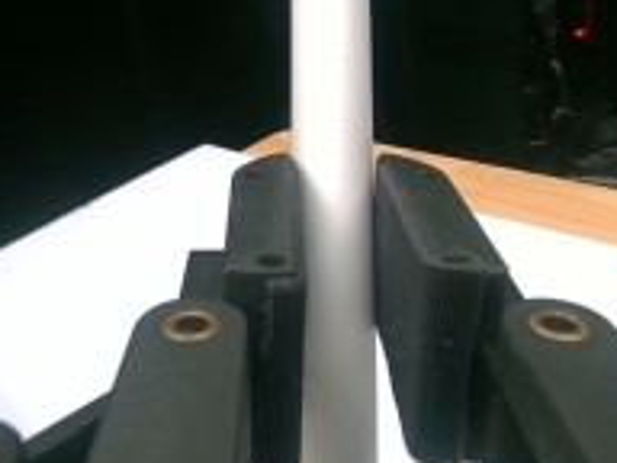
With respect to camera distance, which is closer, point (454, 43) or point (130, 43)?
point (130, 43)

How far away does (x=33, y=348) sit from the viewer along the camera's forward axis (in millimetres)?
376

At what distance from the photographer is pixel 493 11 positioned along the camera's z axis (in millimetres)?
1614

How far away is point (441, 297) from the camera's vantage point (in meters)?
0.073

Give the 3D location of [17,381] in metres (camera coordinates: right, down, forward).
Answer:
(-0.149, 0.076, 0.354)

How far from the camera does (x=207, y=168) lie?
0.563m

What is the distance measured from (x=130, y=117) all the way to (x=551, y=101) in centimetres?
120.5

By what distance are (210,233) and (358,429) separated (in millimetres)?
387

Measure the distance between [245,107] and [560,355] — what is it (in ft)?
4.525

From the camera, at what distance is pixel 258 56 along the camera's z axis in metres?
1.407

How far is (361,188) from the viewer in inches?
3.73

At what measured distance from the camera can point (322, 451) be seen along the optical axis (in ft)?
0.288

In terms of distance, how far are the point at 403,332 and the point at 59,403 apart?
0.965 ft

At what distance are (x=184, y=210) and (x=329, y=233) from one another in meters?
0.418

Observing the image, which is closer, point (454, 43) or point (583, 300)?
point (583, 300)

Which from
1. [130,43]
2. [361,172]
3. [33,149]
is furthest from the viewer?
[130,43]

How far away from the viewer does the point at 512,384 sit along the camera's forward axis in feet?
0.222

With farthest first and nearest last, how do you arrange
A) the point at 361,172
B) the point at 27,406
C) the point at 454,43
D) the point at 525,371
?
the point at 454,43 → the point at 27,406 → the point at 361,172 → the point at 525,371

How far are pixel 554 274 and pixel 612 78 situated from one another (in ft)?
6.054

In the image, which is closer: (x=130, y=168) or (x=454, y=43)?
(x=130, y=168)

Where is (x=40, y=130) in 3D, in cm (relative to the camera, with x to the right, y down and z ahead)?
(-42.1, -15.8, 105.7)

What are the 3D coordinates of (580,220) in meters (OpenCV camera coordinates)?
(0.171, -0.008, 0.457)

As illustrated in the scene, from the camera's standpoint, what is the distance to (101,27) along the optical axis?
1108 mm
